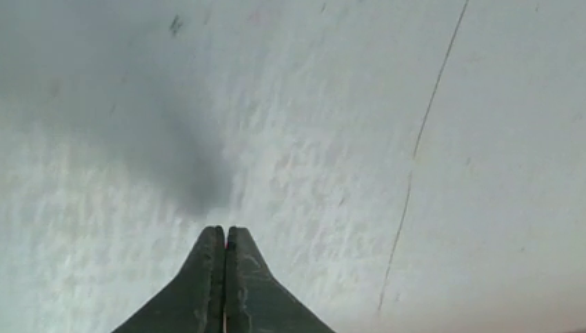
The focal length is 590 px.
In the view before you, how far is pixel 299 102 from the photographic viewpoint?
13.7 cm

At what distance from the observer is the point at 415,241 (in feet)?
0.620

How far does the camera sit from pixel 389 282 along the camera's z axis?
0.658 feet

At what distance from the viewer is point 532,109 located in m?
0.166

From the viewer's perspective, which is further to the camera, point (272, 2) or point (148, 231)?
point (148, 231)

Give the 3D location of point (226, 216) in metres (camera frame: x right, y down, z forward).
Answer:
(-0.018, 0.013, 0.153)

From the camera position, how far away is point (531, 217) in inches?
7.94

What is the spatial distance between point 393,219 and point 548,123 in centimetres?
5.0

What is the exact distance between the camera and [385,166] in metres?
0.161

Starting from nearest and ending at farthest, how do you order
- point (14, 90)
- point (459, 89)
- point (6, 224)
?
point (14, 90), point (6, 224), point (459, 89)

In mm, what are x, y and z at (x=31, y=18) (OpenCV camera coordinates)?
(-47, -27, 102)

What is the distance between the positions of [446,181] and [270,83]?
69 millimetres

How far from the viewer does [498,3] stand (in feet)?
0.452

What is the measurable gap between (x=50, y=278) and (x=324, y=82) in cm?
8.4

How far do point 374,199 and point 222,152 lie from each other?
0.051 meters

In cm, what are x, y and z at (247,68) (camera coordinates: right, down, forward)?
(-1.0, -2.1, 12.5)

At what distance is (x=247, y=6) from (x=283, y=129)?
0.111ft

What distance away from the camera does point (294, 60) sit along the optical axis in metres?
0.128

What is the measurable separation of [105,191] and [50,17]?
0.148ft

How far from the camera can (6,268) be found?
0.139m

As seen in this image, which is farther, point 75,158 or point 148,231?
point 148,231

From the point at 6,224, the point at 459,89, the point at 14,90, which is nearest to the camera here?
the point at 14,90
